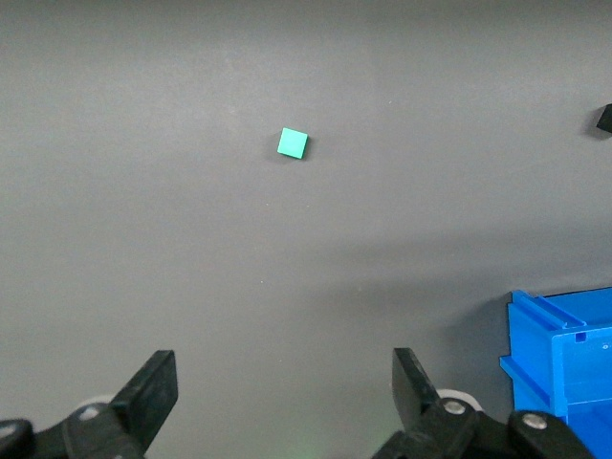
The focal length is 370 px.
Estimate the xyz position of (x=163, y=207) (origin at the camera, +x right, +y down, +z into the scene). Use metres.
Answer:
(-0.229, -0.040, 0.580)

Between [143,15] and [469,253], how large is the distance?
605 millimetres

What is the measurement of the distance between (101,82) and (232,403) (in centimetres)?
55.5

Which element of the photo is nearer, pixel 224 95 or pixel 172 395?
pixel 172 395

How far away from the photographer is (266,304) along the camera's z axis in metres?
0.608

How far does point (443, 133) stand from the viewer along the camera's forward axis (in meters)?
0.556

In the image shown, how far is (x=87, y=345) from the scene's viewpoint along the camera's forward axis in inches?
24.49

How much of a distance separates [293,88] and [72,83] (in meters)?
0.329

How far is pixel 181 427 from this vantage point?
0.648 metres

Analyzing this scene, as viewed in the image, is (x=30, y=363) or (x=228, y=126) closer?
(x=228, y=126)

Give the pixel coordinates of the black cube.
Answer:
(604,117)

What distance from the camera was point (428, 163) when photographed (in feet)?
1.851

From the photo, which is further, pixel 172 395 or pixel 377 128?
pixel 377 128

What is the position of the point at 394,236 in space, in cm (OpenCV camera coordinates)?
(13.5, 0.5, 58.5)

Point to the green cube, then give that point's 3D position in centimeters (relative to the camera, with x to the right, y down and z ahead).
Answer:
(293, 143), at (-2.3, -13.1, 54.1)

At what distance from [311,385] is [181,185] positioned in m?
0.395

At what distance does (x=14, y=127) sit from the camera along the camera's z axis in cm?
55.8

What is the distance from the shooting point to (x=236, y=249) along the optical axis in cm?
59.1

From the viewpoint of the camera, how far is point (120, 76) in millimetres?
544
